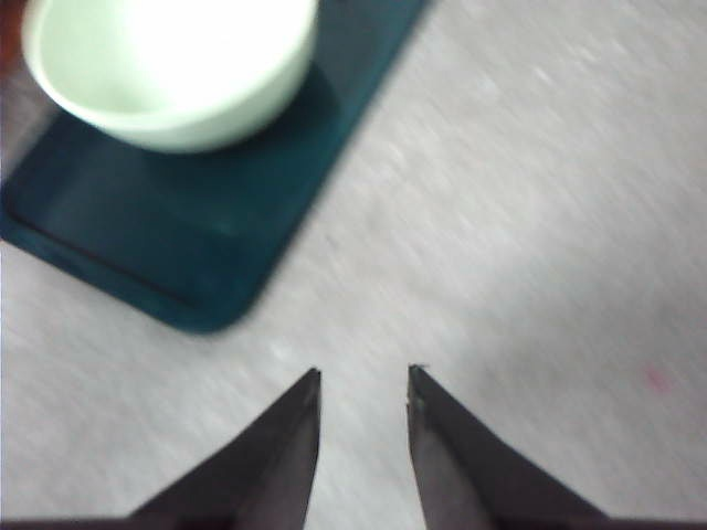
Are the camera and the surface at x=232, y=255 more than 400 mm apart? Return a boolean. False
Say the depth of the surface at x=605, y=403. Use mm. That's 213 mm.
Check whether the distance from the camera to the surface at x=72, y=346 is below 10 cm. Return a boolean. False
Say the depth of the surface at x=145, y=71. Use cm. I'd say 26.3 cm.
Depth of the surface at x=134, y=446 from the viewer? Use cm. I'd say 22.5 cm.
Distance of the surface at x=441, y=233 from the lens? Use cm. Approximately 24.4 cm.
